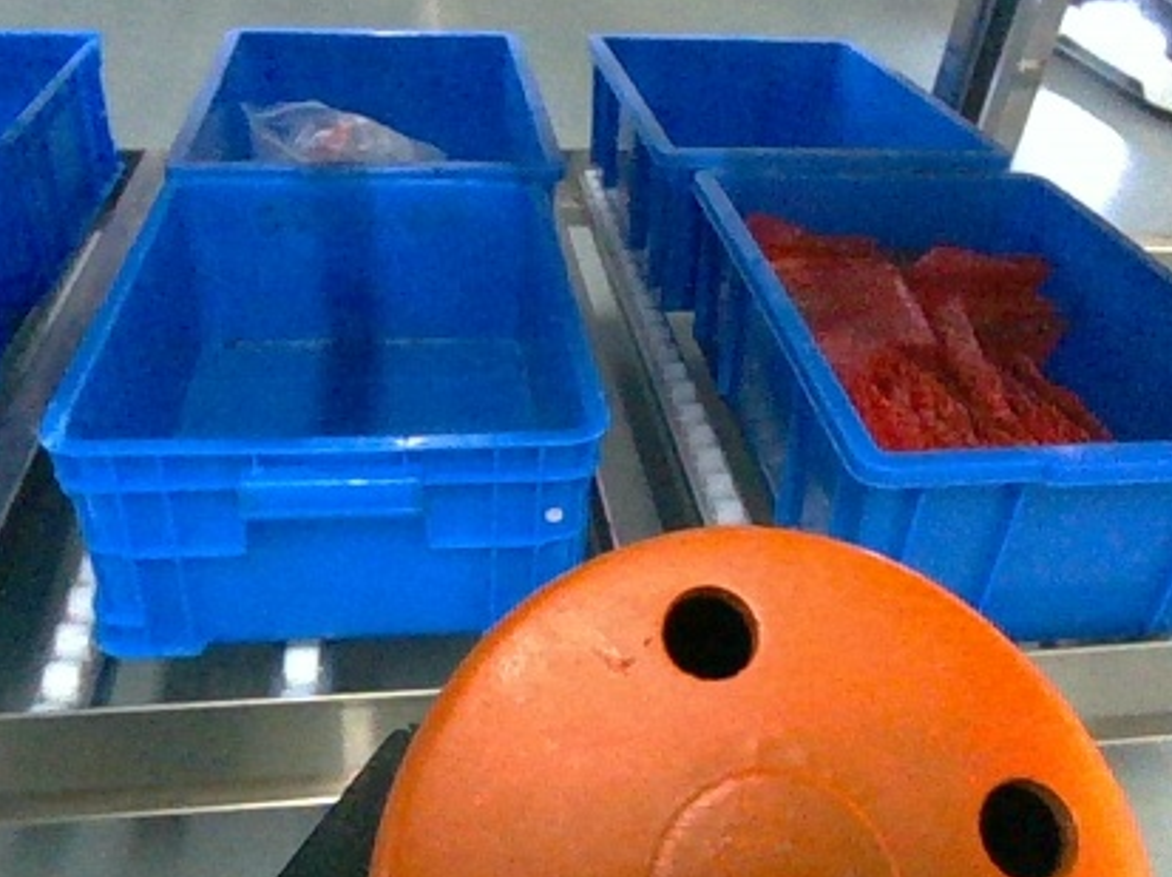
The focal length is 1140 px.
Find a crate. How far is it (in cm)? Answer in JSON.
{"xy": [1014, 387], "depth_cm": 94.1}
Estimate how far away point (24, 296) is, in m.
1.074
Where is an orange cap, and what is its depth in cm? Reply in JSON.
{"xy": [764, 838], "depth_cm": 6.5}
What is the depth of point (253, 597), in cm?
70.2
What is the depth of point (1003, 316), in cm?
103.1
